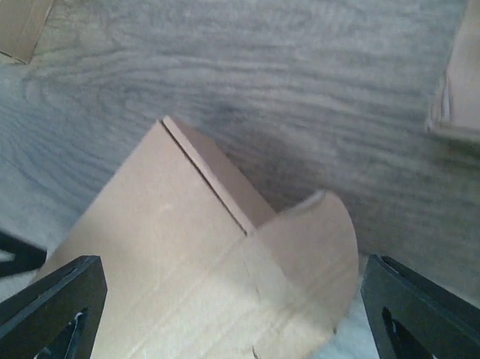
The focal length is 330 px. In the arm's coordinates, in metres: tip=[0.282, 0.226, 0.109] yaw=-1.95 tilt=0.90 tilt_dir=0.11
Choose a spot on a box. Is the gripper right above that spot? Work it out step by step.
Box: pixel (218, 276)
Where the gripper would land: (290, 273)
Offset right in the picture ≈ -0.035 m
Offset up in the picture ≈ -0.002 m
Picture right, in the arm's axes = (cos(yaw), sin(yaw)) = (cos(-1.95), sin(-1.95)) = (-0.370, -0.929)
Picture up, in the arm's axes = (-sin(yaw), cos(yaw)) = (0.929, -0.370)
Move = offset right × picture right + offset up × picture up = -0.035 × (-0.370, -0.929) + (-0.002) × (0.929, -0.370) = (0.011, 0.033) m
Goal = tip + move = (0.282, 0.226) + (0.011, 0.033) = (0.293, 0.259) m
Distance to move = √(0.011² + 0.033²) = 0.035 m
Lined up (within 0.02 m)? 0.035 ≥ 0.02, so no
